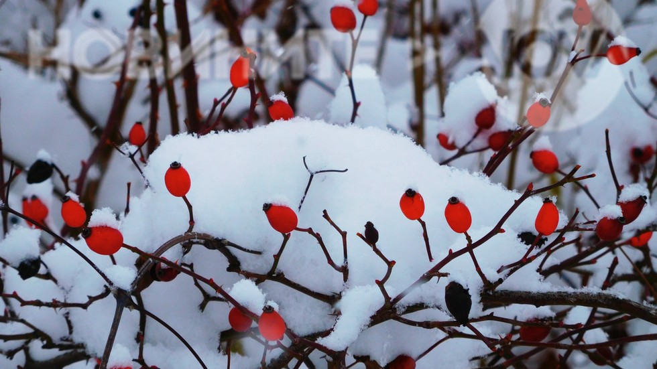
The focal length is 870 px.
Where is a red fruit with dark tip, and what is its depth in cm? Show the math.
Location: (103, 239)
Edges: (82, 234), (123, 244)
Size in the image = √((123 − 82)² + (244 − 234)²) = 42 px
Physical size ≈ 1.8 cm
Distance from the camera = focal length × physical size / size in the image = 870 × 1.8 / 42 = 37.3 cm
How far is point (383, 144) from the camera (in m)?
0.444
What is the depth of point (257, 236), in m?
0.409
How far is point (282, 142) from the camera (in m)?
0.428
